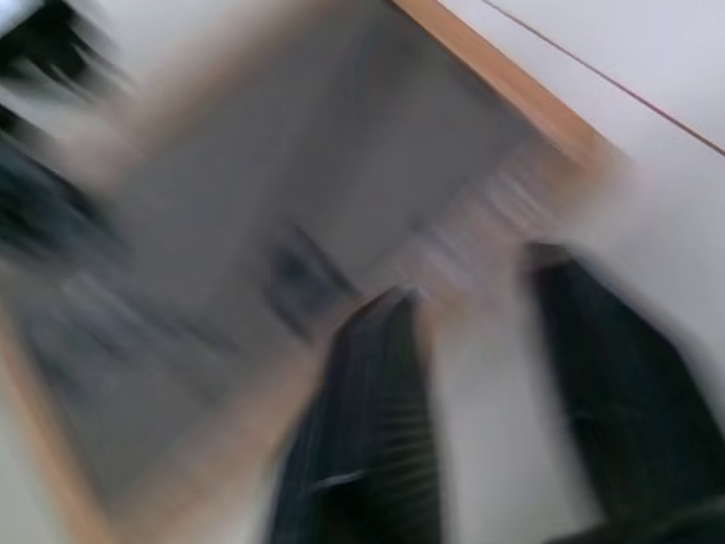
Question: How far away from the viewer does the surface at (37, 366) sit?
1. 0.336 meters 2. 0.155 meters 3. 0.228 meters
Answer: 3.

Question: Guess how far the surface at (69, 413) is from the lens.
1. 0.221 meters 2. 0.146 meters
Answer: 1.

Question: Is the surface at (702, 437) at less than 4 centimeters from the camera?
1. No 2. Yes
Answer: 1.

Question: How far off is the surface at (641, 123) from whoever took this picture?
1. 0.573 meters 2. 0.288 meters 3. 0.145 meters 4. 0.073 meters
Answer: 2.

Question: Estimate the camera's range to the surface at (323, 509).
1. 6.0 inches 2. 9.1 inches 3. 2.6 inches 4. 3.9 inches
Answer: 3.

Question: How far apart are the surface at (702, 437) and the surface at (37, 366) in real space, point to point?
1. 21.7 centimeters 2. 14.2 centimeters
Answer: 1.

